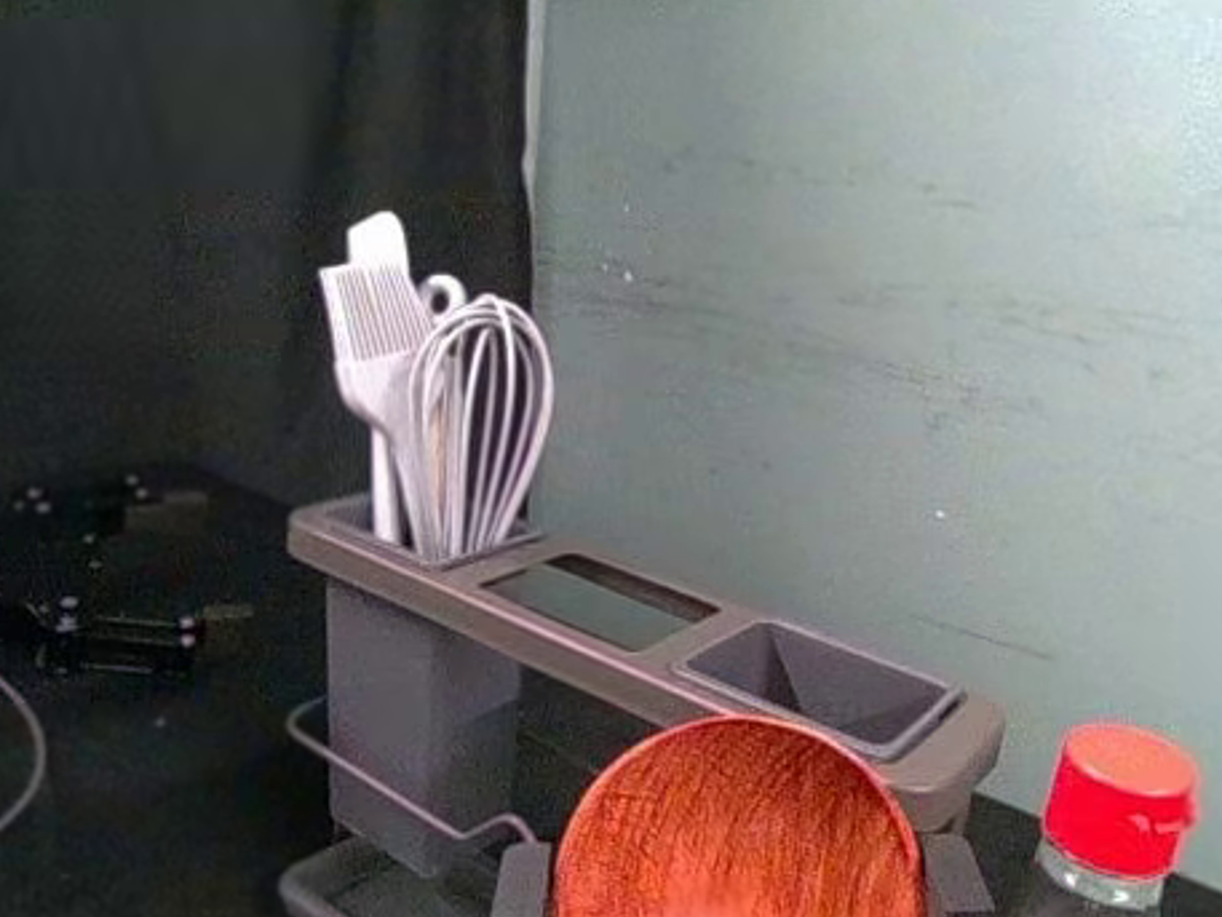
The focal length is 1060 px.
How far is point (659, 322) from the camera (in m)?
0.93
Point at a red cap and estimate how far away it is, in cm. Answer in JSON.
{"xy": [1121, 803], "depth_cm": 22.8}
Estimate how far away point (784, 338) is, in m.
0.86
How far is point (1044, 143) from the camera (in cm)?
72.1
